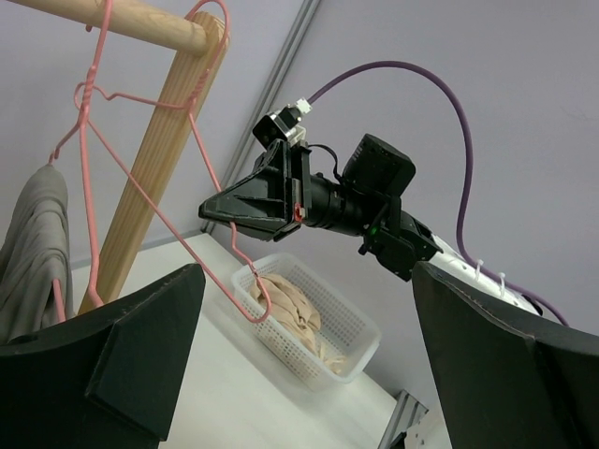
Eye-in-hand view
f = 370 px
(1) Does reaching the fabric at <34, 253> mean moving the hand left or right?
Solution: left
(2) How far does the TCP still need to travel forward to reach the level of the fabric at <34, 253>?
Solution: 10.1cm
